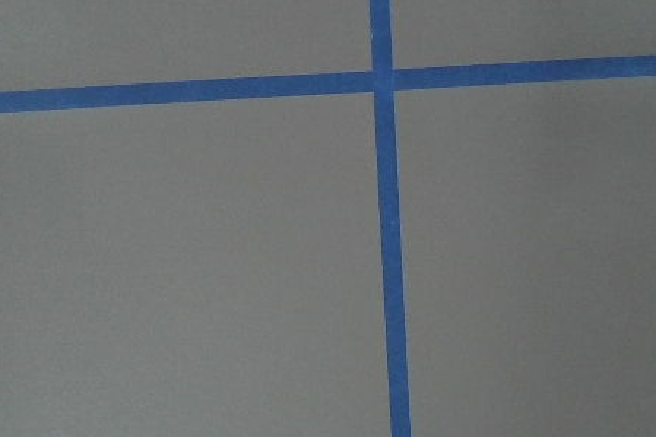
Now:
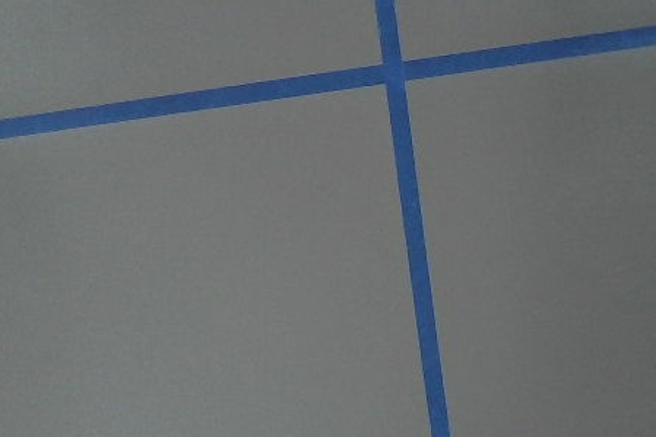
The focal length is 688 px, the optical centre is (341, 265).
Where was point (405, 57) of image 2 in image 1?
[396, 66]
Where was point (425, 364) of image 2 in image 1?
[392, 390]
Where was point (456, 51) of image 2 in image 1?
[451, 64]
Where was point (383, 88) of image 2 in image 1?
[371, 96]
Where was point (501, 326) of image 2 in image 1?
[474, 356]
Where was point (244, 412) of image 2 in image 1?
[198, 425]
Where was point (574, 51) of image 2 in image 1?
[575, 75]
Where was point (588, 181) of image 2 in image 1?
[577, 213]
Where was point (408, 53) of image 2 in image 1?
[399, 61]
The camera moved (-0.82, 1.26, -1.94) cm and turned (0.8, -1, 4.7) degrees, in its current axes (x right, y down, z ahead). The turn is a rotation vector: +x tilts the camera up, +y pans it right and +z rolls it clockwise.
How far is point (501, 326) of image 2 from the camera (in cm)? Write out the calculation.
Same point in image 1: (474, 356)
Lens distortion: small
With the camera's turn undone = (474, 356) rotated by (-0.8, 1, -4.7) degrees = (494, 354)
Parallax in y = 354 - 326 = 28 px
Pixels from centre = 354 - 265 = 89 px
Depth = (focal length × move down - pixels from centre × move ahead) / parallax = (688 × 1.26 - 89 × (-1.94)) / 28 = (866.88 - (-172.66)) / 28 = 1039.54 / 28 = 37.1 cm
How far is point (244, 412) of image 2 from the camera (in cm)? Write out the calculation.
Same point in image 1: (198, 425)
Lens distortion: small
With the camera's turn undone = (198, 425) rotated by (-0.8, 1, -4.7) degrees = (224, 445)
Parallax in y = 445 - 412 = 33 px
Pixels from centre = 445 - 265 = 180 px
Depth = (focal length × move down - pixels from centre × move ahead) / parallax = (688 × 1.26 - 180 × (-1.94)) / 33 = (866.88 - (-349.2)) / 33 = 1216.08 / 33 = 36.9 cm
